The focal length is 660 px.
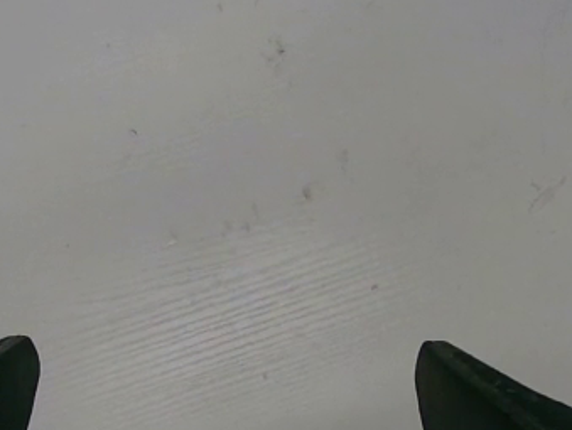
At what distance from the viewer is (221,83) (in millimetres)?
381

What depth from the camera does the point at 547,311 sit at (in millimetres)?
353

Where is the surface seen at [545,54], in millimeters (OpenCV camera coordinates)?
(147, -90, 391)

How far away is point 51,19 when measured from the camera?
38.8 cm

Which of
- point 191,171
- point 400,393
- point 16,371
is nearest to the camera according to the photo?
point 16,371

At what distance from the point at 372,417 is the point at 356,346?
3.7 centimetres

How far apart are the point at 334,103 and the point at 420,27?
68mm

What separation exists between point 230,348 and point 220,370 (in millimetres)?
13

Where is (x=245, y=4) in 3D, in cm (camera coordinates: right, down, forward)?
(-2.4, -12.1, 39.4)

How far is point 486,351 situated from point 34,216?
0.254 m

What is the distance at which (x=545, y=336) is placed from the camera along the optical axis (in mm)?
350

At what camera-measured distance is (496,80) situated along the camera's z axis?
386 millimetres

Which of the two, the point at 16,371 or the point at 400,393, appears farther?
the point at 400,393

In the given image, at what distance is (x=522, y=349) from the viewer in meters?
0.348

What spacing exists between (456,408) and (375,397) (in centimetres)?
22.6

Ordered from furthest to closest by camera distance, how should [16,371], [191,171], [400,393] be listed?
[191,171] > [400,393] > [16,371]

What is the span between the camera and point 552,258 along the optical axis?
0.361 meters

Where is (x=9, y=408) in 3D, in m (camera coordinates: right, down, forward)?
(-0.057, 0.040, 0.129)

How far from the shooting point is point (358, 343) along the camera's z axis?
0.346 metres

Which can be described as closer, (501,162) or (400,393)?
(400,393)

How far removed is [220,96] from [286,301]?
122mm

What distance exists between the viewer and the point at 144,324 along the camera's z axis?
0.344 m

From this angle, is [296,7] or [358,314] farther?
[296,7]
